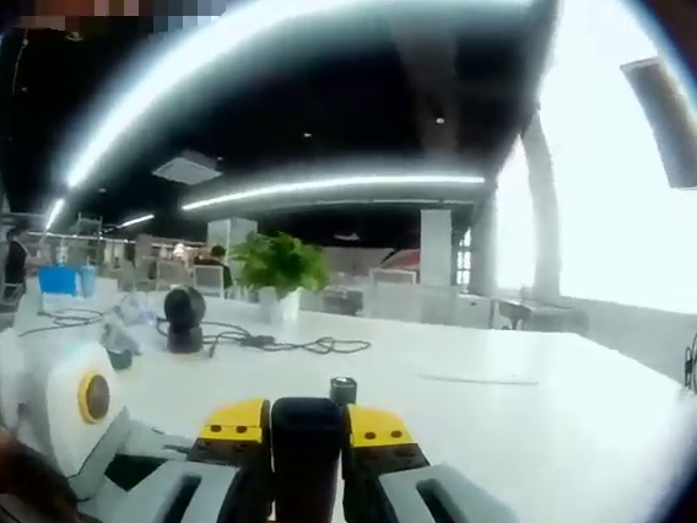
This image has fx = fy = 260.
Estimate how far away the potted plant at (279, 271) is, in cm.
88.1
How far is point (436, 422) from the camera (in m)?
0.27
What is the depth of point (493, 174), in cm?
305.5
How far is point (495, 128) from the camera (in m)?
2.05
